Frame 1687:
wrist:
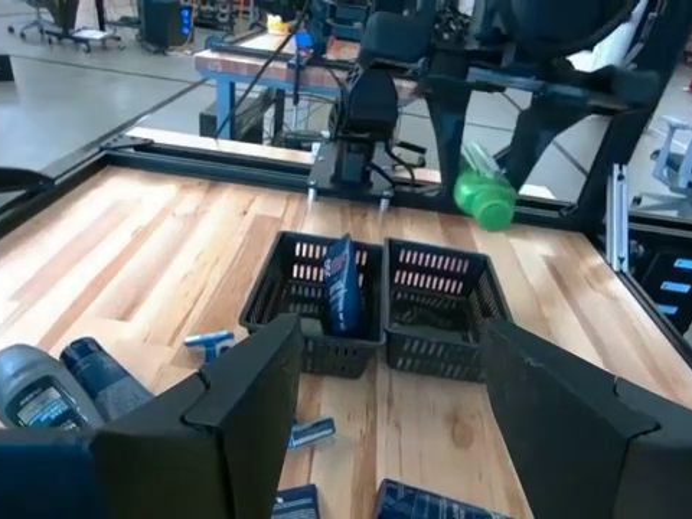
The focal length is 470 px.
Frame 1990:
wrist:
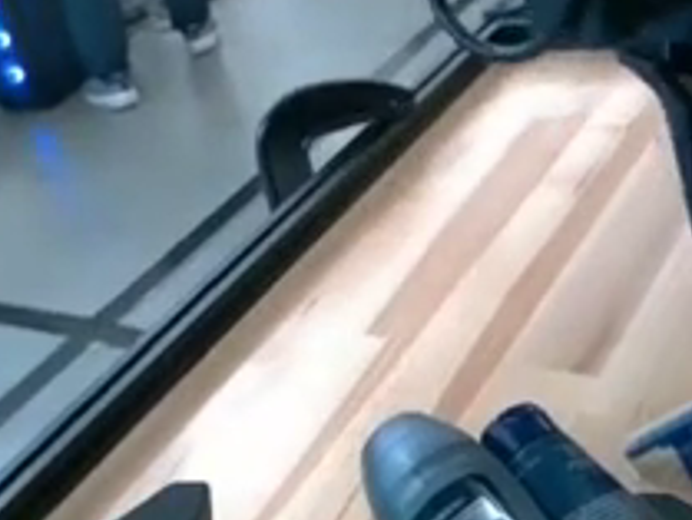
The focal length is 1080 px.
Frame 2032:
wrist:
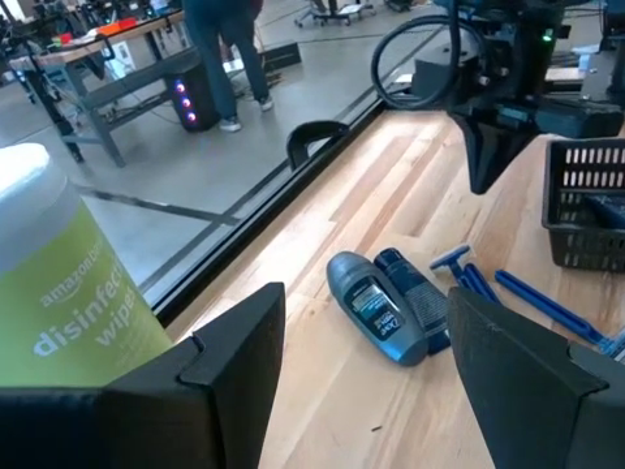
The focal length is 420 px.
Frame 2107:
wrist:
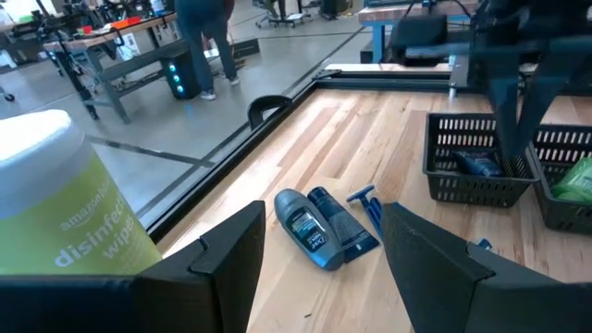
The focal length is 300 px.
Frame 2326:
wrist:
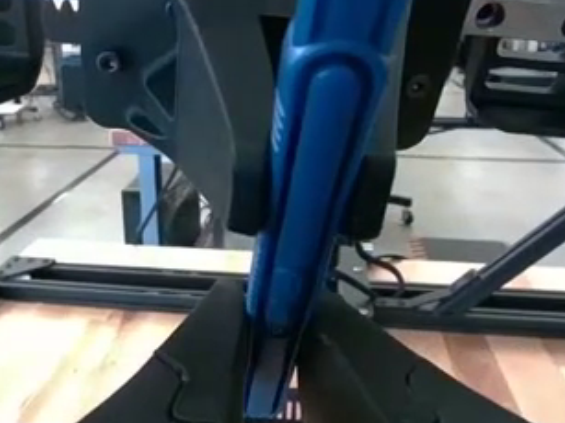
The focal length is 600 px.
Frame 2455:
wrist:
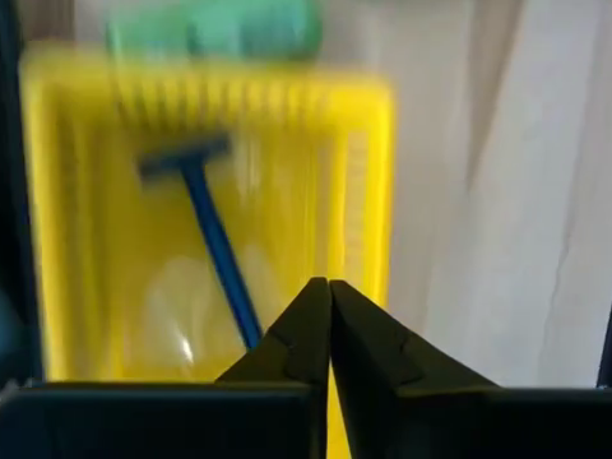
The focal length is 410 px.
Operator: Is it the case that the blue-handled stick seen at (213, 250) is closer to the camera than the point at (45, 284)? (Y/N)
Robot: N
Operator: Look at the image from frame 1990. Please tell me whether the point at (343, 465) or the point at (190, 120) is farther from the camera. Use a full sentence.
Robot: Of the point at (343, 465) and the point at (190, 120), the one farther from the camera is the point at (190, 120).
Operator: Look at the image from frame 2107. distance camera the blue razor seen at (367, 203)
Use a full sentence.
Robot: Along the camera's viewing axis, the blue razor seen at (367, 203) is 379 mm out.
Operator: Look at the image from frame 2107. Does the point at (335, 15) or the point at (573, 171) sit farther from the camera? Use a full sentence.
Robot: Of the two, the point at (335, 15) and the point at (573, 171), the farther is the point at (335, 15).
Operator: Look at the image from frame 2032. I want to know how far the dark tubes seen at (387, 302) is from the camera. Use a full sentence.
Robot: From where the picture was taken, the dark tubes seen at (387, 302) are about 322 mm away.
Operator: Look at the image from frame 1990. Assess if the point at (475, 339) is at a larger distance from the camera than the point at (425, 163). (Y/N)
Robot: N
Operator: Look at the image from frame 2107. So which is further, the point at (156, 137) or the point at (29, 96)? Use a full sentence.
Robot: Seen from the camera, of the point at (156, 137) and the point at (29, 96) the further one is the point at (29, 96).
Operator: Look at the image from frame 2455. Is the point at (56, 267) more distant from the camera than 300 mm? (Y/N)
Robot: N
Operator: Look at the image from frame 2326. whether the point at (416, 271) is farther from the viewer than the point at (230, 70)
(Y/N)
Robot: Y
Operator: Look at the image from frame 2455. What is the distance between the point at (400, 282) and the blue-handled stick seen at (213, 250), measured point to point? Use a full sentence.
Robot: Going straight from the point at (400, 282) to the blue-handled stick seen at (213, 250) covers 102 mm.
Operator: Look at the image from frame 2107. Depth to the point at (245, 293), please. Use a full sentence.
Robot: Seen from the camera, the point at (245, 293) lies at a depth of 79 mm.
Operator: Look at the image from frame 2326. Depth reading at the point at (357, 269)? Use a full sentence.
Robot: The scene depth at the point at (357, 269) is 708 mm.
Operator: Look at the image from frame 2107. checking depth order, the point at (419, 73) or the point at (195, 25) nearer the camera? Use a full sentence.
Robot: In the depth comparison of the point at (419, 73) and the point at (195, 25), the closer one is the point at (419, 73).
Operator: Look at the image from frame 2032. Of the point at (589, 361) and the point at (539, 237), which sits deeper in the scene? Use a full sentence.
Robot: Of the two, the point at (589, 361) and the point at (539, 237), the farther is the point at (539, 237).
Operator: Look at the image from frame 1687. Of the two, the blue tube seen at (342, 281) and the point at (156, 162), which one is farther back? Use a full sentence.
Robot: From the camera's viewpoint, the farther of the blue tube seen at (342, 281) and the point at (156, 162) is the point at (156, 162).
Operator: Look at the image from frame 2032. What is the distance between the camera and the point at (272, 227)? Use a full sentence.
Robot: The camera sees the point at (272, 227) at a depth of 510 mm.
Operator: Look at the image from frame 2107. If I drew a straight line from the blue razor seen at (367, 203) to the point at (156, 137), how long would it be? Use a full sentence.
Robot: The blue razor seen at (367, 203) and the point at (156, 137) are 2660 mm apart.
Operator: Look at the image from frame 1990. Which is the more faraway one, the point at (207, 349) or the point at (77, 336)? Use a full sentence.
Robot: Of the pair the point at (207, 349) and the point at (77, 336), the one farther out is the point at (77, 336).
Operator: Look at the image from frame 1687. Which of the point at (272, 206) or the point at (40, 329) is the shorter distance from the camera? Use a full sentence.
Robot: Of the point at (272, 206) and the point at (40, 329), the camera is closer to the point at (40, 329).
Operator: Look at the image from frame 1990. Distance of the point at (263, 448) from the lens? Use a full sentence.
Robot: The range from the camera to the point at (263, 448) is 439 mm.
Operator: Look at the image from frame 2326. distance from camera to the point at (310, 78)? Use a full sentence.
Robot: The image puts the point at (310, 78) at a depth of 63 mm.
